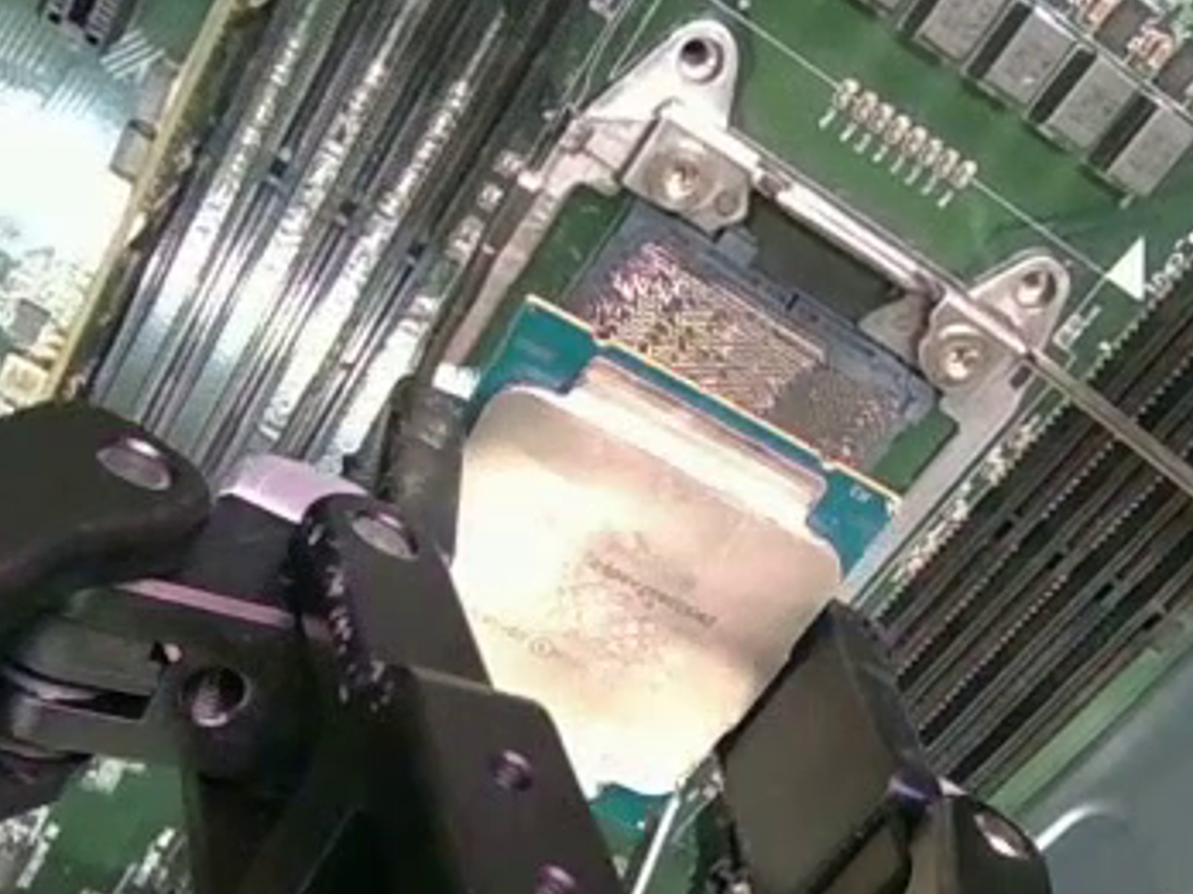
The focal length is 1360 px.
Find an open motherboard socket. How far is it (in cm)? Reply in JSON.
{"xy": [759, 333], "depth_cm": 18.7}
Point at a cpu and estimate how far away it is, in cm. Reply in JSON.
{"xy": [639, 577], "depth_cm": 14.3}
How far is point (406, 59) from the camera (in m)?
0.170
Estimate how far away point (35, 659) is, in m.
0.099
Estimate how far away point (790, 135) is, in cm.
17.6
